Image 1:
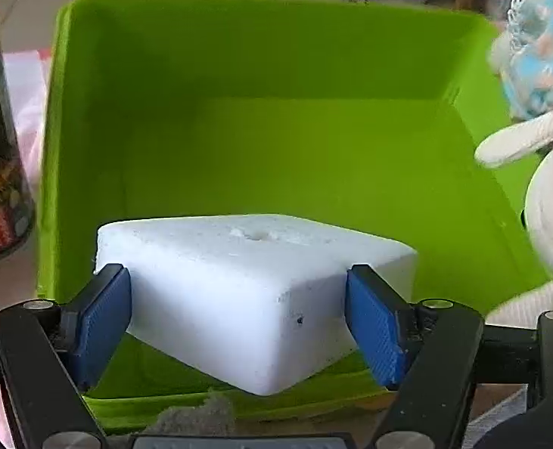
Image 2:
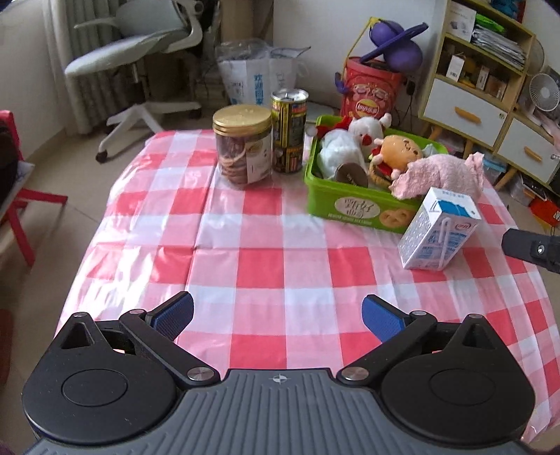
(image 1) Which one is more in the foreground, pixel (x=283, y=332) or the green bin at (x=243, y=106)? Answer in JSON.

{"result": "pixel (x=283, y=332)"}

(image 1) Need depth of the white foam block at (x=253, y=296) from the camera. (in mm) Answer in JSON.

{"result_mm": 118}

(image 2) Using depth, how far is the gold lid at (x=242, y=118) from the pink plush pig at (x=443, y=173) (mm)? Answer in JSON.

{"result_mm": 259}

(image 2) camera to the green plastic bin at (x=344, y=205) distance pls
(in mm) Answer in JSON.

{"result_mm": 322}

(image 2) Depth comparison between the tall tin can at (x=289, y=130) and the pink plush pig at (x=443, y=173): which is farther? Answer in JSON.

{"result": "tall tin can"}

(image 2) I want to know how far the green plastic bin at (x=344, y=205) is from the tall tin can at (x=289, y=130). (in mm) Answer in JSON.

{"result_mm": 135}

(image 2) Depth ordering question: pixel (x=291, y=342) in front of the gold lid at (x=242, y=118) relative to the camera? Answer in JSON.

{"result": true}

